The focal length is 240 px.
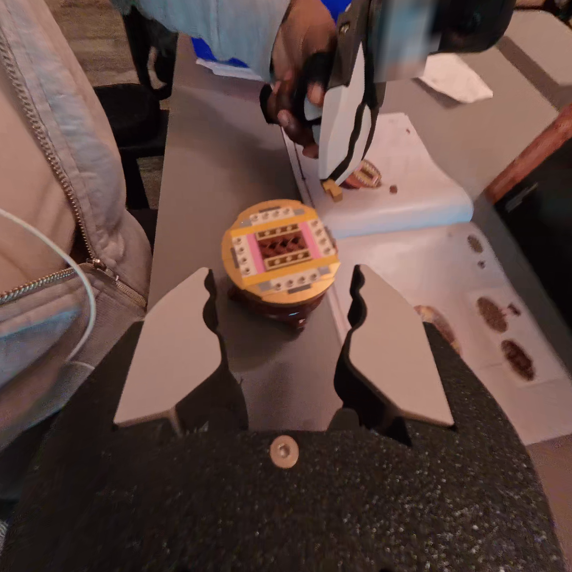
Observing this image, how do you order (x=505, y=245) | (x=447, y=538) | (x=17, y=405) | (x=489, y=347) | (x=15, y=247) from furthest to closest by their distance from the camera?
(x=505, y=245)
(x=489, y=347)
(x=17, y=405)
(x=15, y=247)
(x=447, y=538)

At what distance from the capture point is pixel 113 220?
19.5 cm

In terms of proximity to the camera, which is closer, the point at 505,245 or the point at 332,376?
the point at 332,376

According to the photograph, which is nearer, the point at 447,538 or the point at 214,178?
the point at 447,538

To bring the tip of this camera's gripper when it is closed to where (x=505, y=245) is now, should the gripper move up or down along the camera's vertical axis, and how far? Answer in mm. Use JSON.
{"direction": "up", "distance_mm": 32}

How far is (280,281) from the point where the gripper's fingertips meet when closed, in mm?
13

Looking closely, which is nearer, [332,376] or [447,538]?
[447,538]

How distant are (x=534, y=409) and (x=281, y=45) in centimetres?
36.6

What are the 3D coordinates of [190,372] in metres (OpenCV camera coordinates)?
(-0.028, 0.025, 0.069)

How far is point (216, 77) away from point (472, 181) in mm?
384

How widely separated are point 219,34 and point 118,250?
0.743 ft

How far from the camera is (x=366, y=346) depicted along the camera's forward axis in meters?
0.078

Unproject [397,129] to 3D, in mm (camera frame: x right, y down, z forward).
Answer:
(151, -211, 324)

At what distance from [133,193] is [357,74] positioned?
446mm

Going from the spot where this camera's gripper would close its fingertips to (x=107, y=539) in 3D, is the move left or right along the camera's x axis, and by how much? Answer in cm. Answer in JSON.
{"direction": "left", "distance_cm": 2.7}

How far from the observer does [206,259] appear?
23.0 cm

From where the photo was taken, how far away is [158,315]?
0.293 ft

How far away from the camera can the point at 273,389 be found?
18.4cm

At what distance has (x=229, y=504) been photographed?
0.139ft

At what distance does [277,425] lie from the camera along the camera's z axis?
0.571 ft

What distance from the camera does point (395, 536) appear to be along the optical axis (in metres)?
0.039

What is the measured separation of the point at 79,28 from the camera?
176.8 centimetres

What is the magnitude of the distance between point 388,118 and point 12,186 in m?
0.397

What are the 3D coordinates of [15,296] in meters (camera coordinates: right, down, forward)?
(-0.143, 0.005, 0.127)

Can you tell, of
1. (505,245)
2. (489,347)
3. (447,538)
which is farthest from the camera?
(505,245)

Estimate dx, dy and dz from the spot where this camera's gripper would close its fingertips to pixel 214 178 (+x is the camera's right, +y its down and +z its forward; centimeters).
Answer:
(-8.0, -11.3, 13.1)

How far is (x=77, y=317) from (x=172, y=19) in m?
0.298
